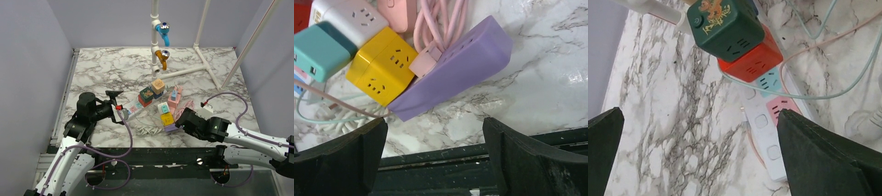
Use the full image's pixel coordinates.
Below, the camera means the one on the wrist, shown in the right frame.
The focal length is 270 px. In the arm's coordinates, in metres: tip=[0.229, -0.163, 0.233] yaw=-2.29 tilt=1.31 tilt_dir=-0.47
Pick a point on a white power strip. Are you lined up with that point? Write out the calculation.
White power strip: pixel (768, 141)
Where the gripper would land if lowered vertically: (835, 146)
Gap right in the picture ≈ -0.067 m
Gap up in the picture ≈ 0.008 m
Picture right, in the arm's axes = (cos(yaw), sin(yaw)) = (cos(-2.29), sin(-2.29)) = (-0.659, -0.752)
Picture up, in the arm's axes = (-sin(yaw), cos(yaw)) = (0.752, -0.659)
Move = gap right × picture right + gap up × picture up = -0.067 × (-0.659, -0.752) + 0.008 × (0.752, -0.659) = (0.050, 0.045) m
Goal = tip + move = (0.229, -0.163) + (0.050, 0.045) = (0.279, -0.118) m
Length of the move = √(0.050² + 0.045²) = 0.067 m
Lined up (within 0.02 m)? 0.067 ≥ 0.02, so no
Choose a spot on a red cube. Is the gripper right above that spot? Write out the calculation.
Red cube: pixel (755, 63)
Where the gripper would land if lowered vertically: (835, 146)
Gap right in the picture ≈ -0.055 m
Gap up in the picture ≈ 0.095 m
Picture right, in the arm's axes = (cos(yaw), sin(yaw)) = (cos(-2.29), sin(-2.29)) = (-0.659, -0.752)
Picture up, in the arm's axes = (-sin(yaw), cos(yaw)) = (0.752, -0.659)
Move = gap right × picture right + gap up × picture up = -0.055 × (-0.659, -0.752) + 0.095 × (0.752, -0.659) = (0.108, -0.021) m
Goal = tip + move = (0.229, -0.163) + (0.108, -0.021) = (0.337, -0.184) m
Length of the move = √(0.108² + (-0.021)²) = 0.110 m
Lined up (within 0.02 m)? 0.110 ≥ 0.02, so no
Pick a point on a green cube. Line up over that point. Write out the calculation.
Green cube: pixel (724, 26)
Where the gripper would land if lowered vertically: (835, 146)
Gap right in the picture ≈ -0.037 m
Gap up in the picture ≈ 0.103 m
Picture right, in the arm's axes = (cos(yaw), sin(yaw)) = (cos(-2.29), sin(-2.29)) = (-0.659, -0.752)
Picture up, in the arm's axes = (-sin(yaw), cos(yaw)) = (0.752, -0.659)
Move = gap right × picture right + gap up × picture up = -0.037 × (-0.659, -0.752) + 0.103 × (0.752, -0.659) = (0.102, -0.040) m
Goal = tip + move = (0.229, -0.163) + (0.102, -0.040) = (0.331, -0.203) m
Length of the move = √(0.102² + (-0.040)²) = 0.110 m
Lined up before moving (within 0.02 m)? 0.110 ≥ 0.02, so no
